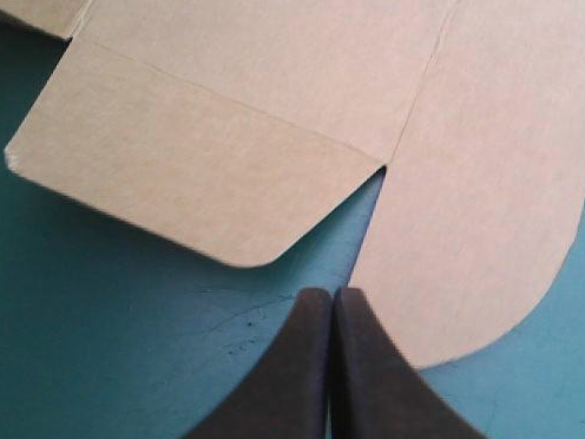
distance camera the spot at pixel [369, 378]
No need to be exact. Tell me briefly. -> Relative to the camera, the spot at pixel [369, 378] sits at a depth of 3 in.
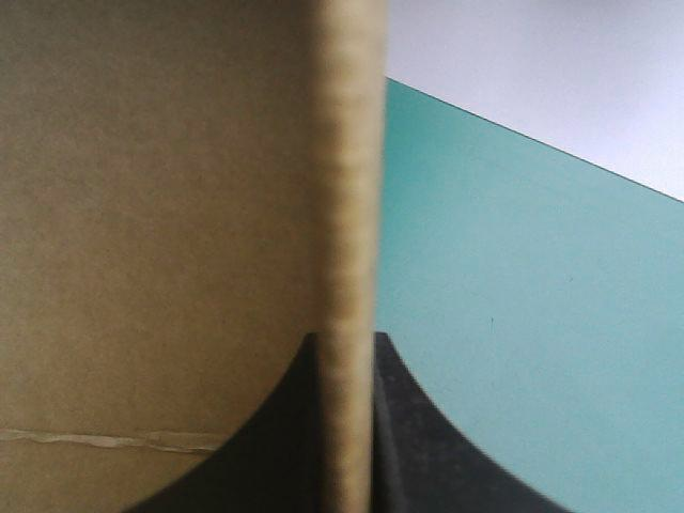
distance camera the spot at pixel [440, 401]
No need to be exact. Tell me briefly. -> Relative to the camera, the spot at pixel [440, 401] sits at a depth of 17 in.
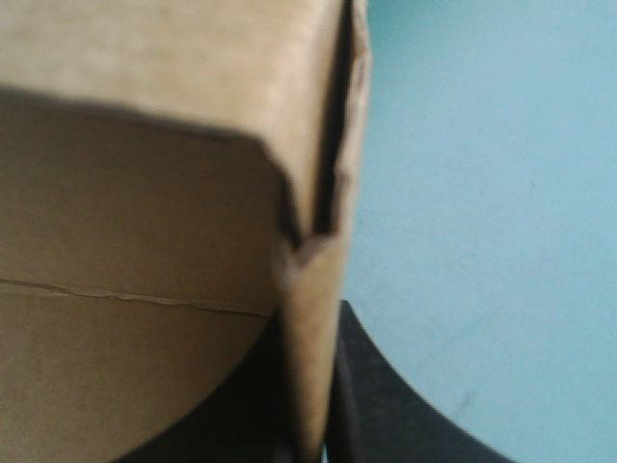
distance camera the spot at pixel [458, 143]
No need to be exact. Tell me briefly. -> Relative to the camera, the spot at pixel [458, 143] sits at a depth of 13 in.
